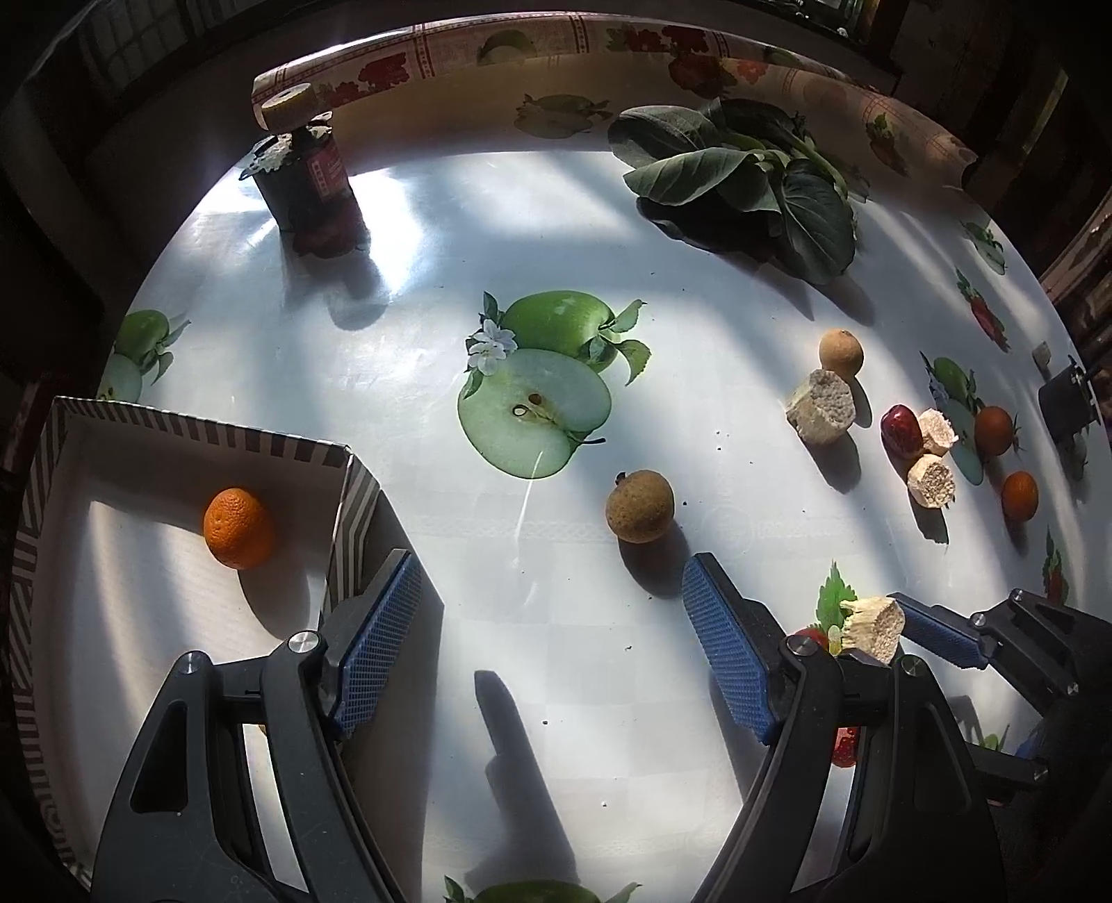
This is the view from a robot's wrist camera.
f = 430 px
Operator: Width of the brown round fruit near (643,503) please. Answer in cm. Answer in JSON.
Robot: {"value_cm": 2.3}
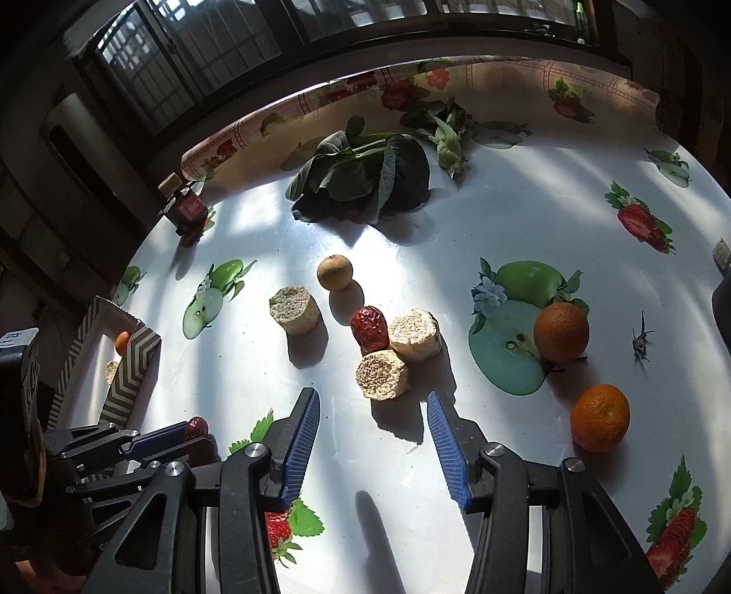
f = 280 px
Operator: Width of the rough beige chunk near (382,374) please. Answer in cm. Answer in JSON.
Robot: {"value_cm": 2.7}
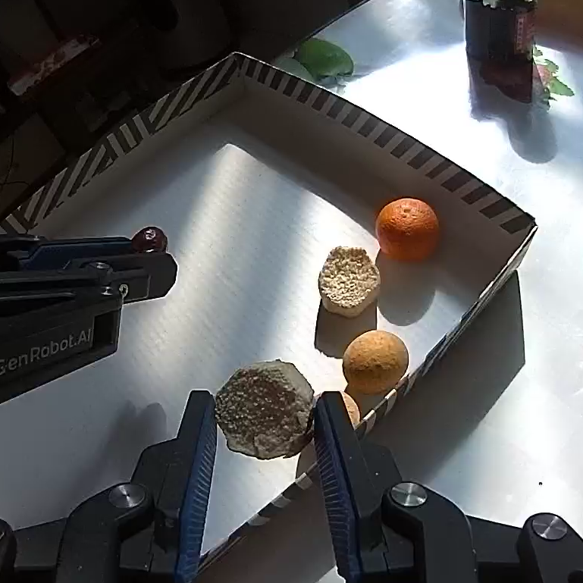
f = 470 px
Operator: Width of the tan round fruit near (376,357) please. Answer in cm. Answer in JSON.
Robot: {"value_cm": 2.7}
